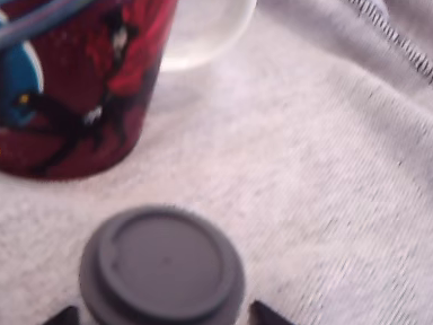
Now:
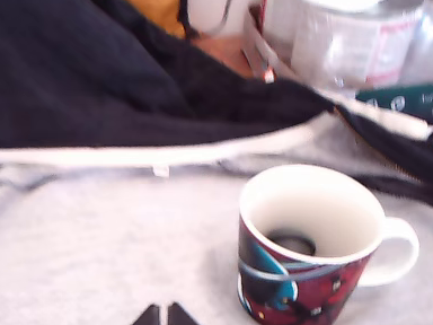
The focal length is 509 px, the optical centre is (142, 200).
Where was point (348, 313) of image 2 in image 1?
[156, 129]
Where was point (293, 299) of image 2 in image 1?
[40, 92]
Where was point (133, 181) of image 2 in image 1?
out of view
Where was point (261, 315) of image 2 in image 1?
out of view
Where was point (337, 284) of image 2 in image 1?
[121, 40]
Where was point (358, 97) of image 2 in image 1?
out of view
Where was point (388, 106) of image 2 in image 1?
out of view
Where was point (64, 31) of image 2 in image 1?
out of view
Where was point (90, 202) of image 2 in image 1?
out of view
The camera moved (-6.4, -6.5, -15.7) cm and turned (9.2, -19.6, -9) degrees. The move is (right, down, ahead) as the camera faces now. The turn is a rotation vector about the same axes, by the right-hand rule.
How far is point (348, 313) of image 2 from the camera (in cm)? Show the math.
Match in image 1: (156, 129)
Lens distortion: small
Without the rotation = (156, 129) rotated by (-9.2, 19.6, 9) degrees = (343, 227)
Disparity in y = 227 − 313 = -86 px
Pixels from centre = 227 − 200 = 27 px
Depth = (focal length × move down − pixels from centre × move ahead) / disparity = (509 × (-6.5) − 27 × (-15.7)) / (-86) = (-3308.5 − (-423.9)) / (-86) = -2884.6 / (-86) = 33.5 cm
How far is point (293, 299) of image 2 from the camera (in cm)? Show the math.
Match in image 1: (40, 92)
Lens distortion: small
Without the rotation = (40, 92) rotated by (-9.2, 19.6, 9) degrees = (227, 175)
Disparity in y = 175 − 299 = -124 px
Pixels from centre = 175 − 200 = -25 px
Depth = (focal length × move down − pixels from centre × move ahead) / disparity = (509 × (-6.5) − (-25) × (-15.7)) / (-124) = (-3308.5 − 392.5) / (-124) = -3701 / (-124) = 29.8 cm
